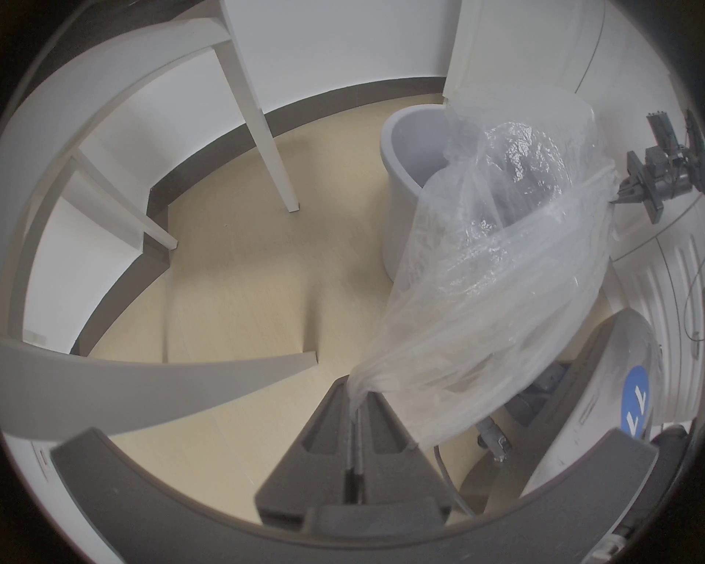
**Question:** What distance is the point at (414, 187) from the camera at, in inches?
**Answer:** 5.2 inches.

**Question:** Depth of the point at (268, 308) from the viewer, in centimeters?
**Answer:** 34.6 centimeters.

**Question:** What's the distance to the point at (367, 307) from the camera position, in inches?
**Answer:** 13.5 inches.

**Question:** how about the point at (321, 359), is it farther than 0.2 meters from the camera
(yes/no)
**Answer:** Yes.

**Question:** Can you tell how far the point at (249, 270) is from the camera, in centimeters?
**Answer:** 37.3 centimeters.

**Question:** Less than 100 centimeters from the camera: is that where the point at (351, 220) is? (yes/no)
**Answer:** Yes.

